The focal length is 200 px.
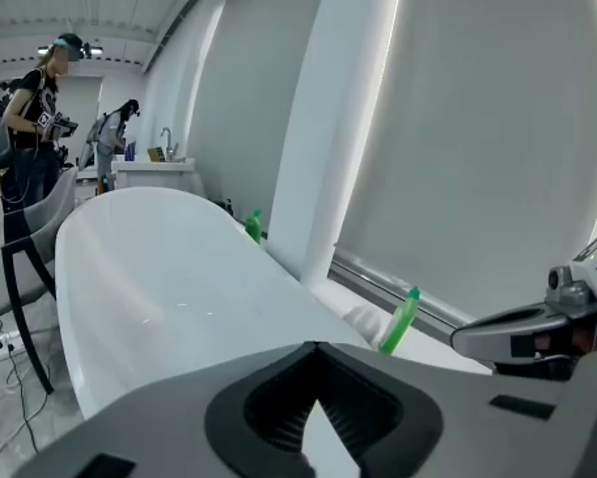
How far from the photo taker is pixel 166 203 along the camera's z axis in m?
0.877

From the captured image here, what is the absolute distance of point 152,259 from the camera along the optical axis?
2.678 ft

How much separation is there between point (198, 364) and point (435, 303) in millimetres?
999

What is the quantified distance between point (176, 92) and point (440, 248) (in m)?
2.269

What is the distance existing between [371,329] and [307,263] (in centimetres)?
30.4

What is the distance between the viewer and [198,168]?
4.917 ft

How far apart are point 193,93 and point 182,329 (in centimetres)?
193.7

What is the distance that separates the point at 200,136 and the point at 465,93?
5.581 feet

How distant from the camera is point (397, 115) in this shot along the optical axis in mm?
541

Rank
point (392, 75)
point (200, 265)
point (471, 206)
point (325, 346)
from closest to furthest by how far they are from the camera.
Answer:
point (325, 346) → point (471, 206) → point (392, 75) → point (200, 265)

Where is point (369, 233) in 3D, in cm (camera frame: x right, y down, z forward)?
(25.0, -2.0, 66.6)

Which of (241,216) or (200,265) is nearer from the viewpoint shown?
(200,265)

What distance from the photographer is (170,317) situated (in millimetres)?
824

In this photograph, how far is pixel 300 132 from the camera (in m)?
0.606

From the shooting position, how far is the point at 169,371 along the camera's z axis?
60.0 cm

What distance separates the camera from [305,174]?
2.019 feet

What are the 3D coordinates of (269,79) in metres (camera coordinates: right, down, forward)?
(-0.168, -0.854, 0.899)

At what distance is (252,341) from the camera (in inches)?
29.76

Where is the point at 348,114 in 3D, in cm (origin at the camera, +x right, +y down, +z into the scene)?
(14.7, -37.9, 53.5)

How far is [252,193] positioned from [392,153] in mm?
751

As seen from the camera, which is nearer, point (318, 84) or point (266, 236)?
point (318, 84)

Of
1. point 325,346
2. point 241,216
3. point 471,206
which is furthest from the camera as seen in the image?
point 241,216

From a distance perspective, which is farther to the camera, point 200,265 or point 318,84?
point 200,265
